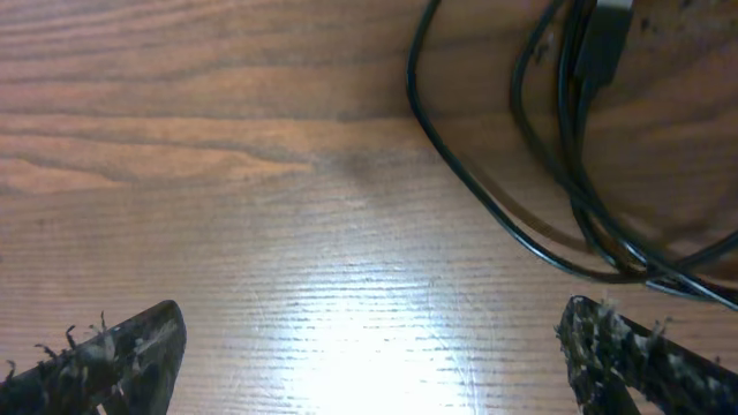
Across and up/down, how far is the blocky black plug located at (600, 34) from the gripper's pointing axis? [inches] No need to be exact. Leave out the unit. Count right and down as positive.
(3, -3)
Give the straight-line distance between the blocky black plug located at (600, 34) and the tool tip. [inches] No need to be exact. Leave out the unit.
6
